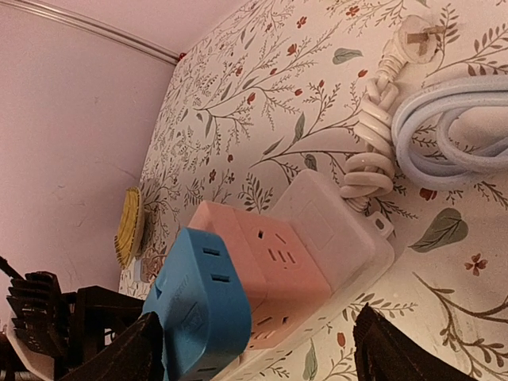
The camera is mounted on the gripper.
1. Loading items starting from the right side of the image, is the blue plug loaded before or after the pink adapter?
After.
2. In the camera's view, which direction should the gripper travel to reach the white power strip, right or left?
Right.
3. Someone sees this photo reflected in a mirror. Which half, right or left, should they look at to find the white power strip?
Left.
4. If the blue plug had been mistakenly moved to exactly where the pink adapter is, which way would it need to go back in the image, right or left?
Left.
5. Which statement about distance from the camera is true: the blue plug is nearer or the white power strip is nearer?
The blue plug is nearer.
